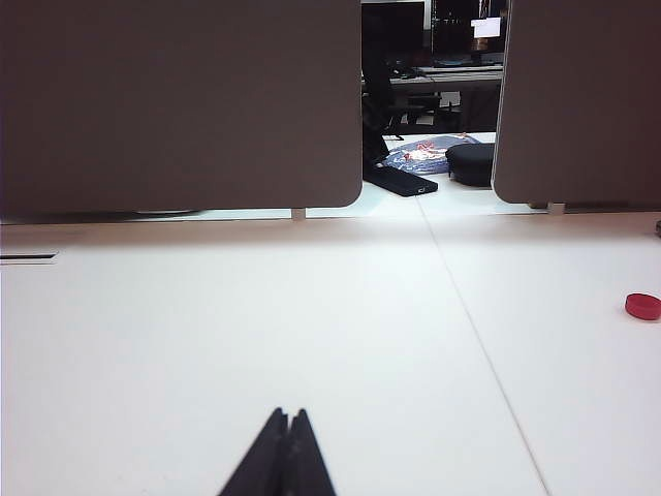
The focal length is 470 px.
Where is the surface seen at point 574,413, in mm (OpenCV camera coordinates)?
(180, 126, 356)

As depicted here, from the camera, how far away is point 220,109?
2.255ft

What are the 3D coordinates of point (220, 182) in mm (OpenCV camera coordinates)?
(-182, -101, 737)

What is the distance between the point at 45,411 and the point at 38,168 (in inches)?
19.52

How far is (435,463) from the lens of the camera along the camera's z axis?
0.315m

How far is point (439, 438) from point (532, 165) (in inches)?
21.04

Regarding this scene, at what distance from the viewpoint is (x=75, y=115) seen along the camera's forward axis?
690 mm

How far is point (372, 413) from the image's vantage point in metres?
0.358

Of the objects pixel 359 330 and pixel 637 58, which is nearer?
pixel 359 330

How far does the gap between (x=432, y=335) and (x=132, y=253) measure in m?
0.425

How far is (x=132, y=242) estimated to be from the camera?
2.236 feet

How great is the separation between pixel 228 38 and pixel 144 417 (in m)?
0.505

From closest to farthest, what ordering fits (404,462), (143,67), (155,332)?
(404,462) → (155,332) → (143,67)

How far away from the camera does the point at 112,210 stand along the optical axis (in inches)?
29.81

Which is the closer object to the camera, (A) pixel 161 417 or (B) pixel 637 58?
(A) pixel 161 417

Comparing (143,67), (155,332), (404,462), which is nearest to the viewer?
(404,462)

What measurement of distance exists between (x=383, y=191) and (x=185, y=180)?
37.3 cm

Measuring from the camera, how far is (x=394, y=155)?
3.651ft

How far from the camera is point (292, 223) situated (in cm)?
75.3

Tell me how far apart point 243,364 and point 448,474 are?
19.5 centimetres

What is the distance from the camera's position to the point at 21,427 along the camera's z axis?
348mm

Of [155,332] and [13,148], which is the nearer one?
[155,332]

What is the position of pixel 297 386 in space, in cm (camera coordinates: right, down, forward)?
(-3.2, 11.6, 38.7)
